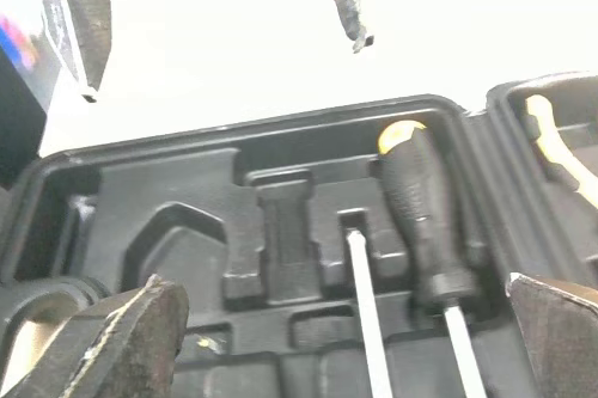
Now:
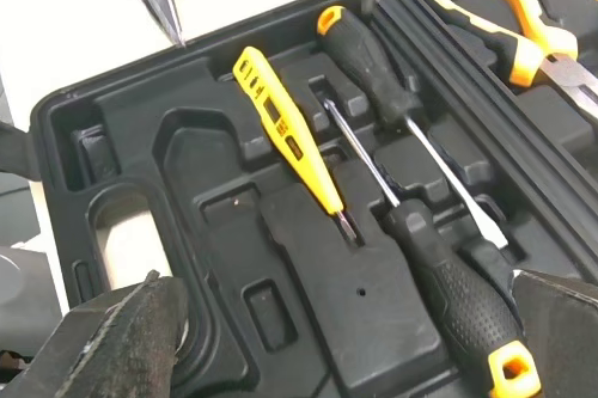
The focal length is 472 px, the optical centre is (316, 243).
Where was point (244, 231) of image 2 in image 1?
out of view
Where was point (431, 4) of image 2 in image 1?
[534, 148]
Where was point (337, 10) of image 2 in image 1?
[410, 127]
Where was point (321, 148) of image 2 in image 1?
[328, 305]
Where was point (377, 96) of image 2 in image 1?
[421, 259]
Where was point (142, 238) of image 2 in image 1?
hidden
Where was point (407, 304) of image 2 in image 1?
out of view
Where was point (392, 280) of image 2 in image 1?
out of view
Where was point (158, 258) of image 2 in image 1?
hidden
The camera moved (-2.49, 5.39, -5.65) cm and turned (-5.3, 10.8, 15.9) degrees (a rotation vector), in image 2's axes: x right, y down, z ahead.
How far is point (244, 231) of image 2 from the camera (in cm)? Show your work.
In image 1: out of view, so can't triangulate
Estimated depth ≈ 19.5 cm
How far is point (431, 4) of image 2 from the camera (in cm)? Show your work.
In image 1: (534, 148)
Lens distortion: small
Without the rotation = (534, 148) rotated by (5.3, -10.8, -15.9) degrees = (401, 66)
Disparity in y = 66 − 4 = 62 px
Pixels from centre = 66 − 243 = -177 px
Depth = (focal length × move down − pixels from centre × move ahead) / disparity = (472 × 5.39 − (-177) × (-5.65)) / 62 = (2544.08 − 1000.05) / 62 = 1544.03 / 62 = 24.9 cm
